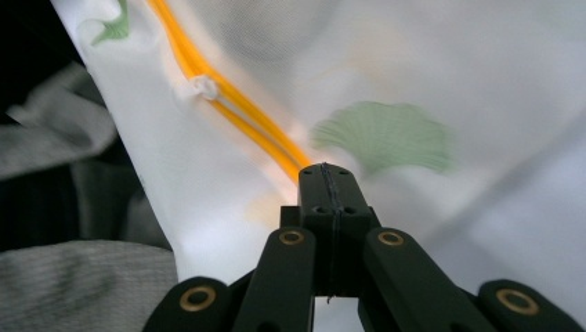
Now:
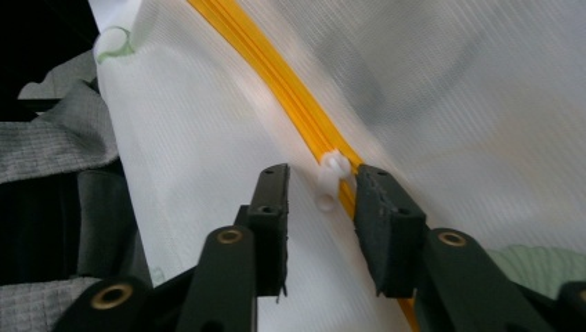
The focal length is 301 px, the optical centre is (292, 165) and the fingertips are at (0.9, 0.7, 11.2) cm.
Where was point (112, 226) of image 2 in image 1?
[107, 201]
